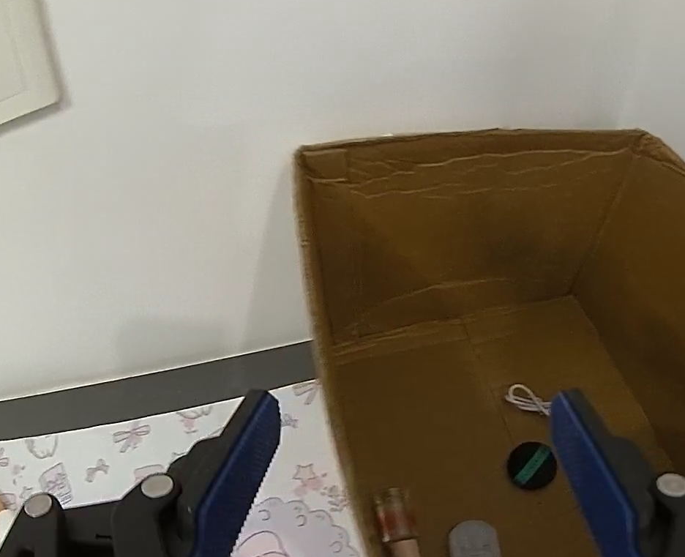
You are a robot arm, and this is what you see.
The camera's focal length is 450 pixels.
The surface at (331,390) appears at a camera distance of 16.6 cm.
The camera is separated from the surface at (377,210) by 31.0 cm.
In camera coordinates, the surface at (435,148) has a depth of 27.8 cm.
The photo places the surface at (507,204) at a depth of 32.7 cm.
